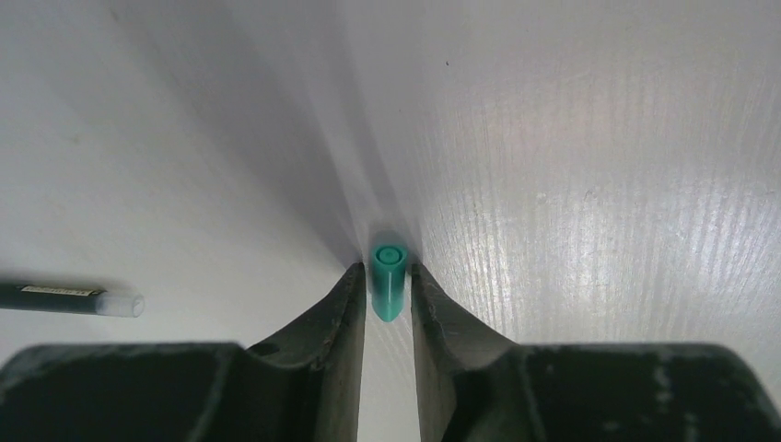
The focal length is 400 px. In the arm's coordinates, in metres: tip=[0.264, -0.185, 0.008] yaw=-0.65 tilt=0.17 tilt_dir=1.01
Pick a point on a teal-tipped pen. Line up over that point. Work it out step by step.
Teal-tipped pen: pixel (389, 255)
Spot straight below the gripper: (388, 269)
Offset right in the picture ≈ 0.000 m
Offset up in the picture ≈ 0.011 m
Picture right, in the arm's axes = (cos(yaw), sin(yaw)) = (cos(-0.65), sin(-0.65)) = (0.796, -0.605)
Picture up, in the arm's axes = (-sin(yaw), cos(yaw)) = (0.605, 0.796)
Move = offset right · picture right + offset up · picture up = 0.000 · (0.796, -0.605) + 0.011 · (0.605, 0.796) = (0.007, 0.009) m
New position = tip + move = (0.264, -0.185) + (0.007, 0.009) = (0.271, -0.176) m
Length of the move = √(0.007² + 0.009²) = 0.011 m
Lined up already (within 0.02 m)? 0.011 < 0.02, so yes
